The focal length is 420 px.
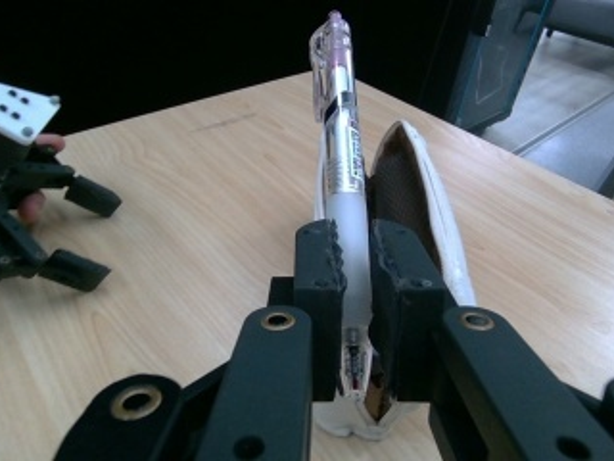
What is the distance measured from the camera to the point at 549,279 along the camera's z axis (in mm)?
343

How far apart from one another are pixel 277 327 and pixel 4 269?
0.838 feet

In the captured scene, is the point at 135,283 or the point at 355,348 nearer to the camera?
the point at 355,348

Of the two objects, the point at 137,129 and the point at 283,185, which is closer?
the point at 283,185

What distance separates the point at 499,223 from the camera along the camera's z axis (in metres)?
0.40

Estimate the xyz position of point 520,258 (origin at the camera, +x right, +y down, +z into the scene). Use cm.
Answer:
(18.8, 2.4, 36.0)

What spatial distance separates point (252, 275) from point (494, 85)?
1.69m

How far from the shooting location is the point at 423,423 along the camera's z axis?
24.8cm

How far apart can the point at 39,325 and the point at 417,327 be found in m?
0.30

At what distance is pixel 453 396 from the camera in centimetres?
7.1

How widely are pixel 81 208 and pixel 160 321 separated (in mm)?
157

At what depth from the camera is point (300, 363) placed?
6.1cm

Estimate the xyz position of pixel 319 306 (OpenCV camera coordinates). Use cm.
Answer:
(0.2, 1.4, 7.7)

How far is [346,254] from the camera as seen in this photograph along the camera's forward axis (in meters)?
0.10

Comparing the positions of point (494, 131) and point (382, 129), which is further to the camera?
point (494, 131)

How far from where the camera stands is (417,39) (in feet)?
4.56

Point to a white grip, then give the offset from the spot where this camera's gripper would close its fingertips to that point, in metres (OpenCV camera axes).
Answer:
(348, 235), offset (-0.002, -0.005, -0.012)

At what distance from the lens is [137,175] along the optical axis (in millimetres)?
423
